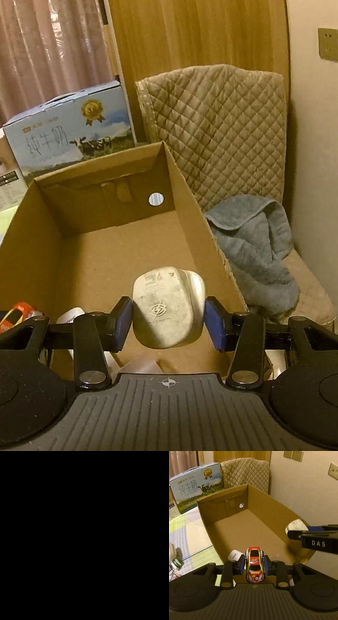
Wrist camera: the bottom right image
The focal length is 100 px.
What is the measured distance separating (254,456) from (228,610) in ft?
2.77

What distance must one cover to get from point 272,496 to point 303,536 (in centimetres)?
87.1

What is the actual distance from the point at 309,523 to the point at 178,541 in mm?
862

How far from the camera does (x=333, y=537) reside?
81 millimetres

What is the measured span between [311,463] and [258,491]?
50.4 centimetres

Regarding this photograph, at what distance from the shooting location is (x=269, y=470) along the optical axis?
67.9 cm

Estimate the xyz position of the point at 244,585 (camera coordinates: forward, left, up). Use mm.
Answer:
(61, 6, -35)

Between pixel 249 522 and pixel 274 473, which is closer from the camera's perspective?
pixel 249 522

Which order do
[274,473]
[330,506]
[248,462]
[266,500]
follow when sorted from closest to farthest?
[266,500] → [330,506] → [248,462] → [274,473]

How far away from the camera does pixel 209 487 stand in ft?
1.42

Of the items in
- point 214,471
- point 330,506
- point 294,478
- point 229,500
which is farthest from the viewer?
point 294,478

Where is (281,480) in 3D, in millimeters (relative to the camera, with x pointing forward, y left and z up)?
(715, -239, 473)

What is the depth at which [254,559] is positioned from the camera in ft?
0.47

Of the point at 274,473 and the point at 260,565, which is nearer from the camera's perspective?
the point at 260,565

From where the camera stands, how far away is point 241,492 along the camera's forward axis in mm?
355

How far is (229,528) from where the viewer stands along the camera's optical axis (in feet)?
1.20

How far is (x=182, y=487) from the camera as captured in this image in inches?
12.71

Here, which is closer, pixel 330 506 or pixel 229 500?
pixel 229 500

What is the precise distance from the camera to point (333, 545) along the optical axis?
3.18 inches

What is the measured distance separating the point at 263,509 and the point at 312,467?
1.690 ft

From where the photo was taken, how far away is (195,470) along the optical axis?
0.32 meters

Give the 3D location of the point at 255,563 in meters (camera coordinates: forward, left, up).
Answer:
(0.138, -0.003, -0.042)

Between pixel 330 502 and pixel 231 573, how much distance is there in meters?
0.70
